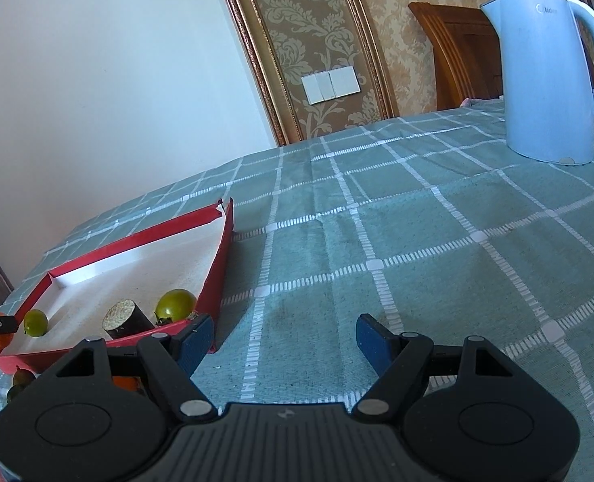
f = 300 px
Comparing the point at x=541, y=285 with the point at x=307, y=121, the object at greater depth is the point at x=307, y=121.
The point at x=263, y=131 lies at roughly 918 mm from the camera.
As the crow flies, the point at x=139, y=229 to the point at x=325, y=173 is 326 mm.
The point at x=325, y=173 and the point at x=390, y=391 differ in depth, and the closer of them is the point at x=390, y=391.
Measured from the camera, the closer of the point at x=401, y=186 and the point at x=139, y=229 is the point at x=401, y=186.
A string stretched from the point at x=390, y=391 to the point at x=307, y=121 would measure 888 mm.
